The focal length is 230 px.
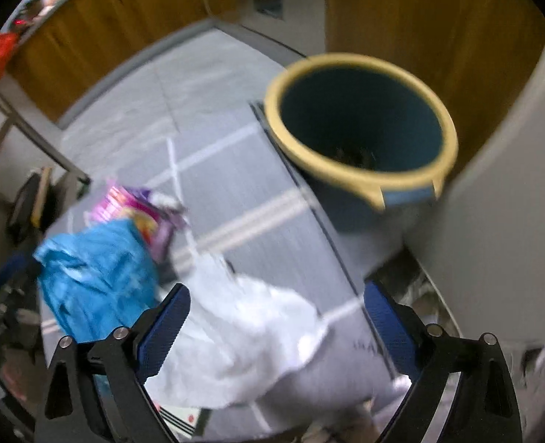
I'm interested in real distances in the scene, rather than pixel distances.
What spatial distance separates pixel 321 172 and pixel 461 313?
1.378ft

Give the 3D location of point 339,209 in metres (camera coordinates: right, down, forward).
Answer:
(0.139, -0.024, 0.458)

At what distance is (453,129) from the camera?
0.690ft

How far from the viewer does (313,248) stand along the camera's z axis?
0.712ft

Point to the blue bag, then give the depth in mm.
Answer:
(96, 269), 164 mm

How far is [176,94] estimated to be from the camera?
750 mm

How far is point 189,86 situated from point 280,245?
2.785ft

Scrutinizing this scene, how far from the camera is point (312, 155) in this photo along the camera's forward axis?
219 millimetres

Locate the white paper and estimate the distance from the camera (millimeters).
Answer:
(248,332), 199 millimeters

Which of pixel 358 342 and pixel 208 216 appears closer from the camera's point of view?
pixel 358 342

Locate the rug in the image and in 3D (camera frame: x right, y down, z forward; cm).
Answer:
(262, 219), at (-1.1, -0.3, 23.8)

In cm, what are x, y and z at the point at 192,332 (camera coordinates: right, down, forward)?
(-7.8, 10.6, 18.9)

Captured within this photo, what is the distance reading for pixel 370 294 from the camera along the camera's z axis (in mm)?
102

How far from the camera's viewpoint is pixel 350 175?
0.672 ft

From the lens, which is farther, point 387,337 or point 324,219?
point 324,219

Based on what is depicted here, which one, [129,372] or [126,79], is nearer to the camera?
[129,372]

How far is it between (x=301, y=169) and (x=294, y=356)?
0.200 metres

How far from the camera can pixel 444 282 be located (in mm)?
339

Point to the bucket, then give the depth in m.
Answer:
[362,123], 0.391 m

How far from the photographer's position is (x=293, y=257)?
0.715 ft

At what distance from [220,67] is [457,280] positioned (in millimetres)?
1050
